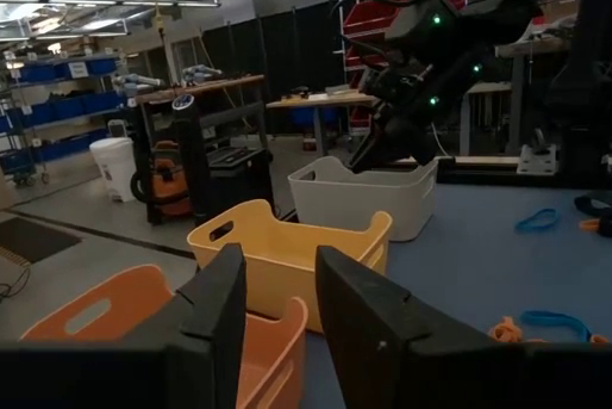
(1) Please give the three-axis offset from the jaws to the orange basket @ 137,293.
Solution: Left: 12 cm, down: 16 cm, forward: 23 cm.
(2) How far to go forward till I'm level with the yellow bin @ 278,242?
Solution: 37 cm.
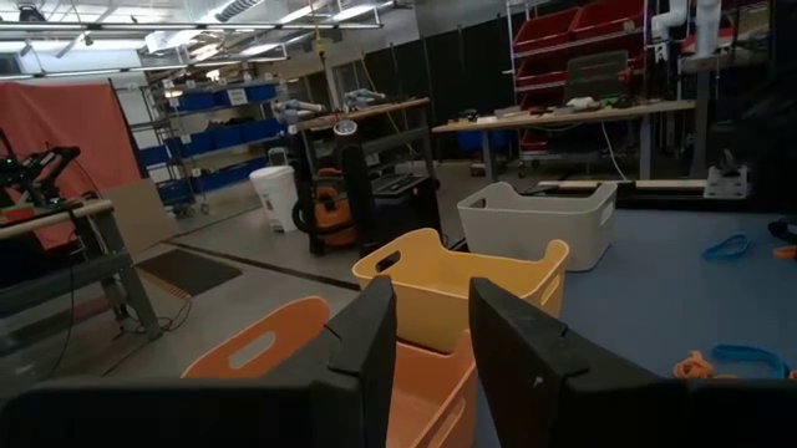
(3) How far to go forward till I'm level with the yellow bin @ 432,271?
Solution: 38 cm.
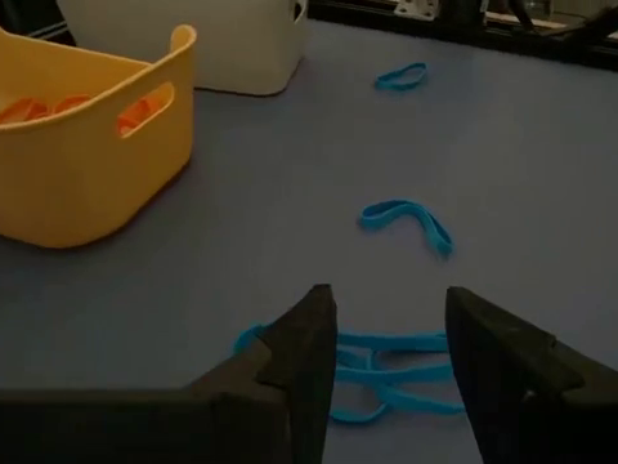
(4) How far to go forward till I'm level with the yellow basket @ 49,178?
Solution: 8 cm.
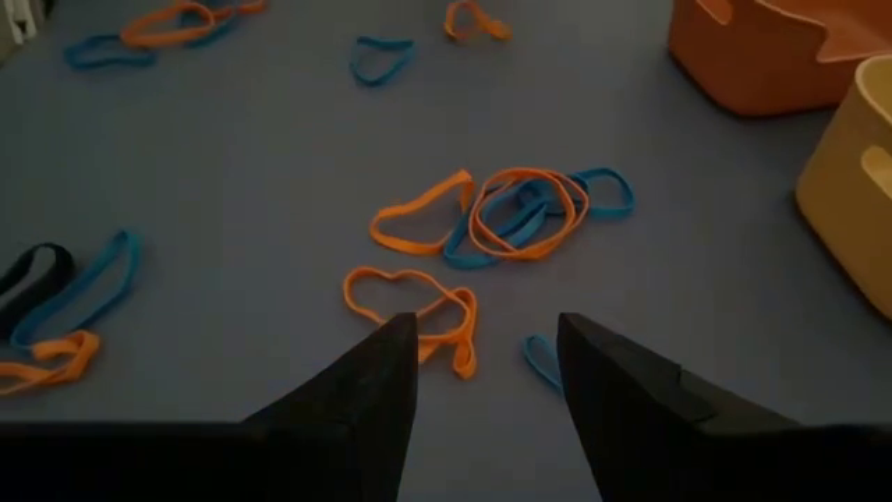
(5) How far to go forward till I'm level with the yellow bin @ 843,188?
Solution: 14 cm.
